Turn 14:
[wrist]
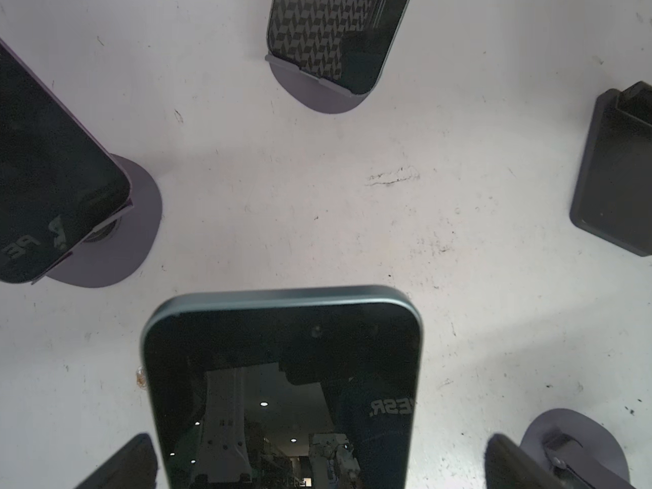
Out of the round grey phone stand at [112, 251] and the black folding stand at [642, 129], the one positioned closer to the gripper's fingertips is the round grey phone stand.
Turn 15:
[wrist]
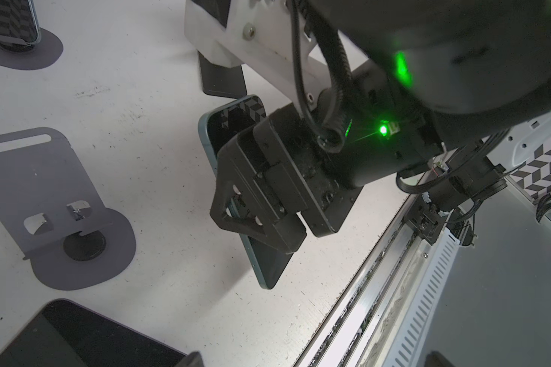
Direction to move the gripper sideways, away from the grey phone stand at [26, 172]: right.
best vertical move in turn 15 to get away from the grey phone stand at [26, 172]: down
